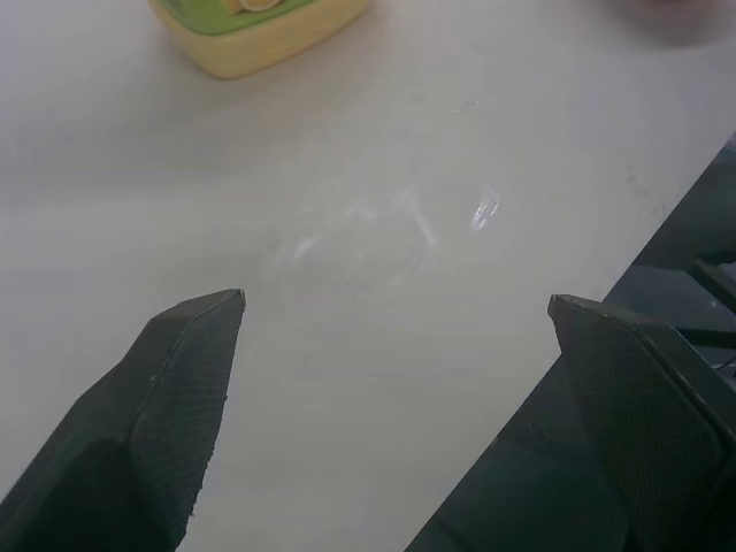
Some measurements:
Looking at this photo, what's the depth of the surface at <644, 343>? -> Around 7.0 cm.
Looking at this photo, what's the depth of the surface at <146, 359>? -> Around 6.6 cm.
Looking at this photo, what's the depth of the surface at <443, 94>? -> Around 30.2 cm.
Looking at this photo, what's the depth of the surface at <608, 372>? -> Around 7.8 cm.
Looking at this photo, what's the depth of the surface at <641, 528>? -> Around 6.6 cm.
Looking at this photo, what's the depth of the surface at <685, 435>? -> Around 6.1 cm.
